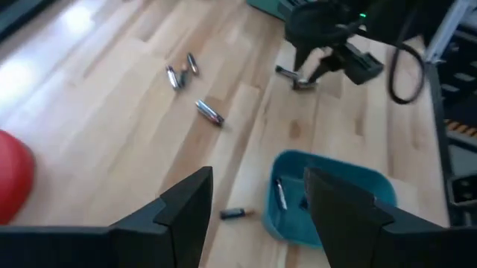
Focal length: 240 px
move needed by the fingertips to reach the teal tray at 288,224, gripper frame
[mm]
Right 52 mm, then down 159 mm, then forward 159 mm.
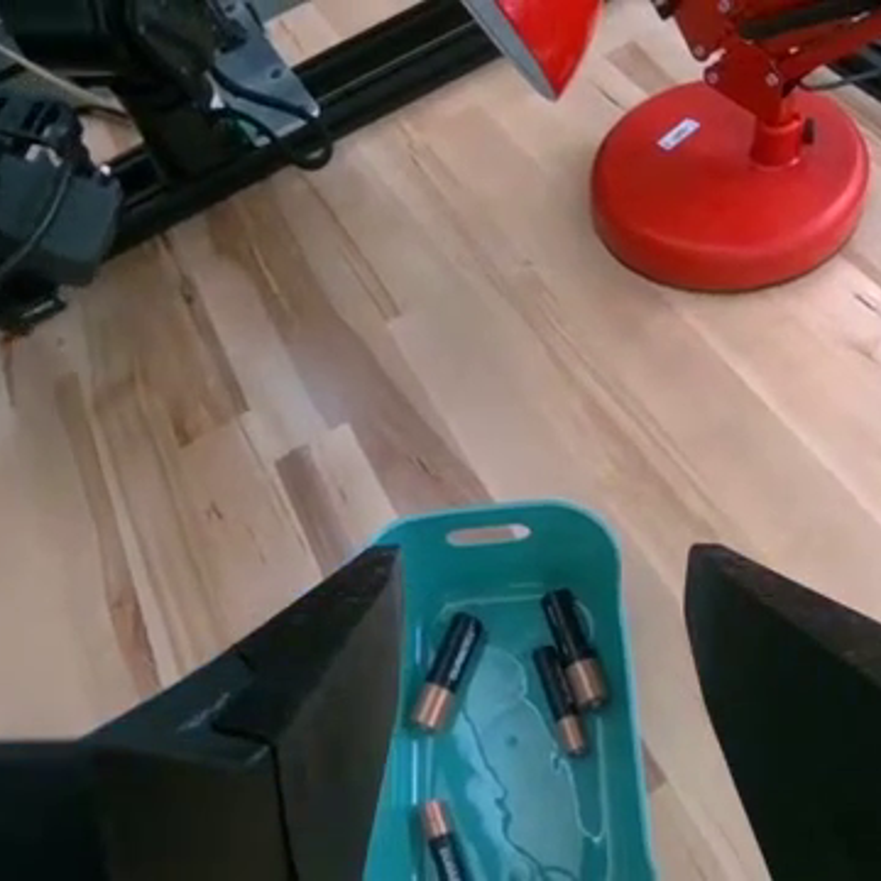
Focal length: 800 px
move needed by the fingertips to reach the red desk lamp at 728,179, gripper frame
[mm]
Right 121 mm, then up 40 mm, then forward 346 mm.
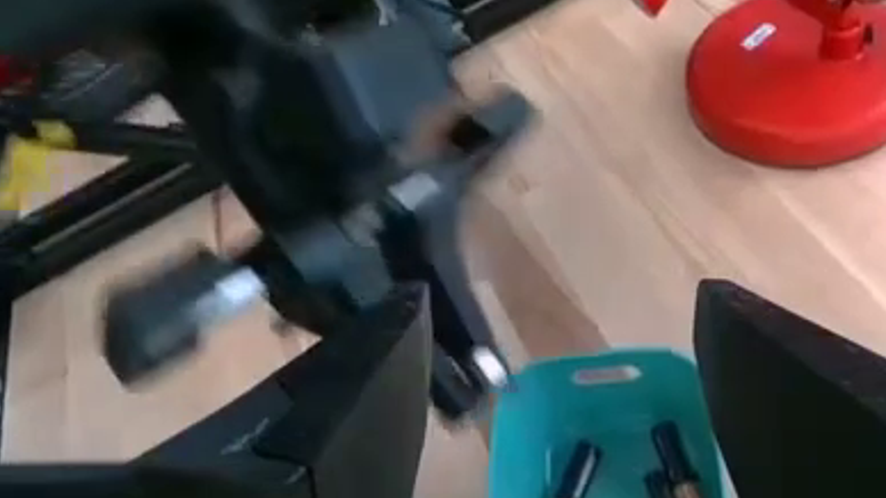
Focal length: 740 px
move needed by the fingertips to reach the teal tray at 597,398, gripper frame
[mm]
Right 37 mm, then down 176 mm, then forward 218 mm.
